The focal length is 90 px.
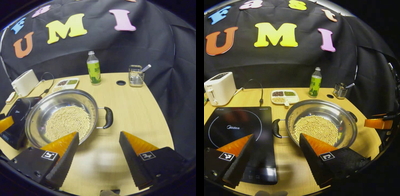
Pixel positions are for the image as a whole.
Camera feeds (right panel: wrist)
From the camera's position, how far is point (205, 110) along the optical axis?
23.6 centimetres

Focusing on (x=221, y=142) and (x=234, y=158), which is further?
(x=221, y=142)

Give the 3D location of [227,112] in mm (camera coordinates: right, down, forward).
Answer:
(-276, 64, 237)

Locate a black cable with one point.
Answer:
(261, 101)

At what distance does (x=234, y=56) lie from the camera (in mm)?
429

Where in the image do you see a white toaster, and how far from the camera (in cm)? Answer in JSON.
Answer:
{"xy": [219, 88], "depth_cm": 26.9}

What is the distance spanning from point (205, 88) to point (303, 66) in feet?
2.291

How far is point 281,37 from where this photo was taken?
0.501m

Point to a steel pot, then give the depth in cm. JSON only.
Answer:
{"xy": [340, 114], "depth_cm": 34.2}

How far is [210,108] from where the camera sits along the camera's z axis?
0.267 meters

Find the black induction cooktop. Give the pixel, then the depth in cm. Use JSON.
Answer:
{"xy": [236, 128], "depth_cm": 19.2}

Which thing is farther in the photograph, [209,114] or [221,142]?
[209,114]

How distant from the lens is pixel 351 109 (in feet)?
1.511

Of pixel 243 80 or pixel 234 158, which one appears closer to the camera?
pixel 234 158

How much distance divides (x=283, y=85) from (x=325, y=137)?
565 millimetres

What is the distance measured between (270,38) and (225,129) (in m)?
0.689

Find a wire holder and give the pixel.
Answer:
(340, 90)

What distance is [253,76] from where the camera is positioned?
571mm

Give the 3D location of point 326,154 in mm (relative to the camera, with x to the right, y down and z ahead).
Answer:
(33, 69, 76)

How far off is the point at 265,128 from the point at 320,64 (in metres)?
0.710

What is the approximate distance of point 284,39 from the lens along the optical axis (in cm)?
51.7

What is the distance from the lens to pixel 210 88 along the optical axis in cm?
23.5

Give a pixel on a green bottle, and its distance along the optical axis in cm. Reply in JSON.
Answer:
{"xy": [315, 83], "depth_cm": 47.5}
